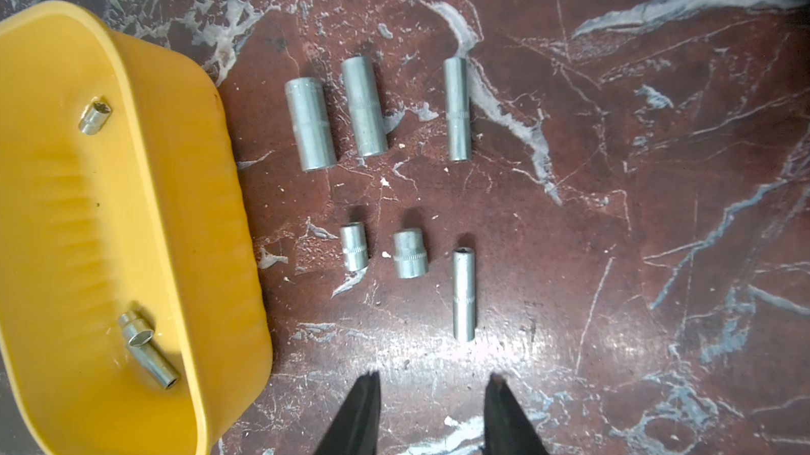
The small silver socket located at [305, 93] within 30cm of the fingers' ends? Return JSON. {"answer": true}
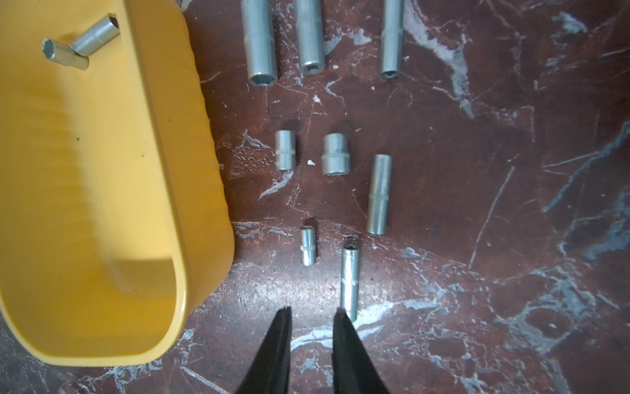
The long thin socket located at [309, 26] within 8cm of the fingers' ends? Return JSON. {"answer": false}
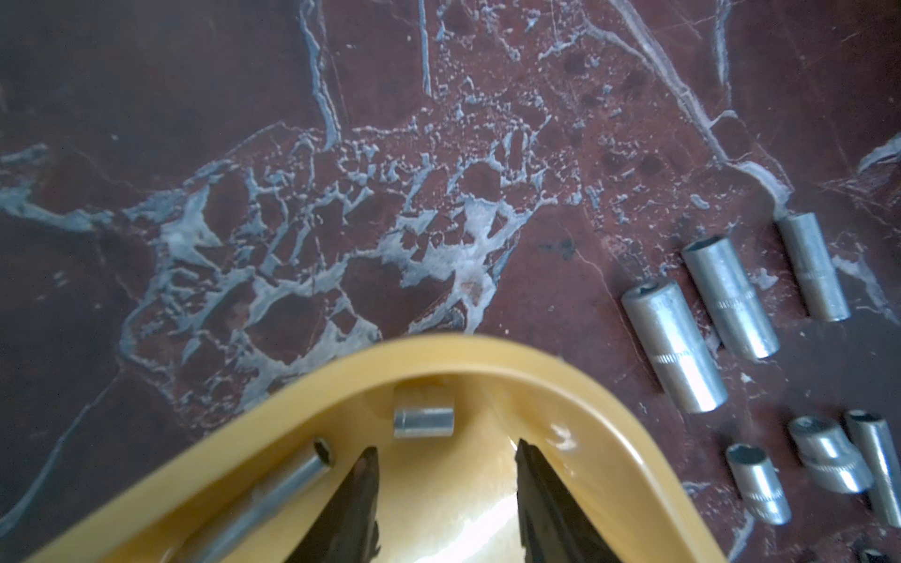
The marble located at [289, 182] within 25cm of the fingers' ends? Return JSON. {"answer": true}
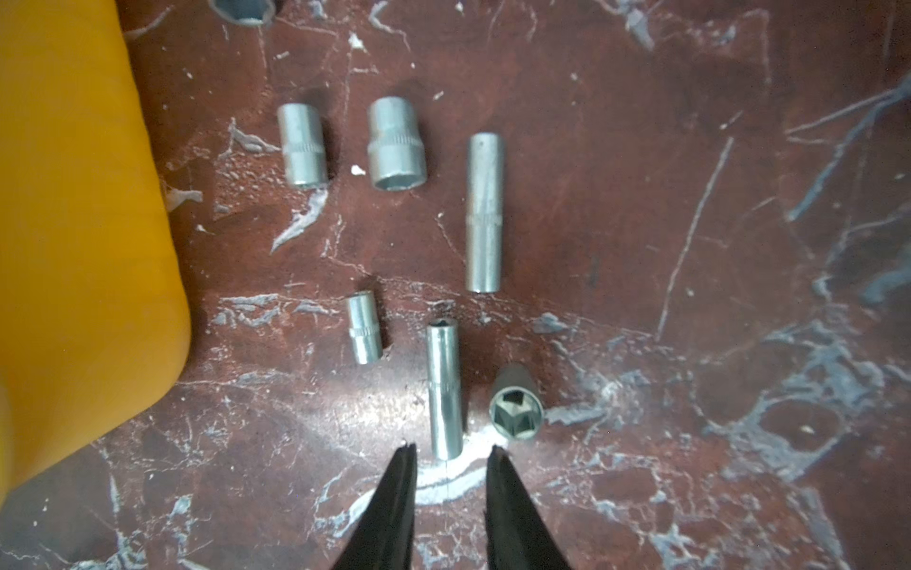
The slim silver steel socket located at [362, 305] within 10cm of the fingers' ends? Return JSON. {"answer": true}
